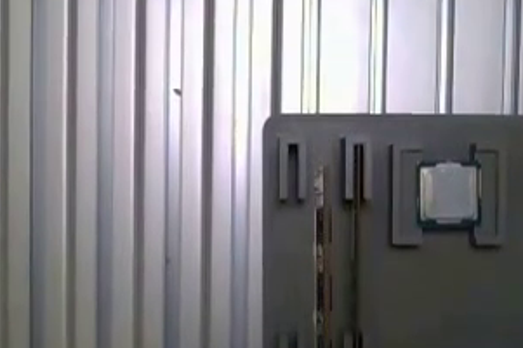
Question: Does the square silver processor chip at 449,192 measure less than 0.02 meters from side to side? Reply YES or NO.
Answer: NO

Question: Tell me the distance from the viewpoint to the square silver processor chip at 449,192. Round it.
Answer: approximately 38 centimeters

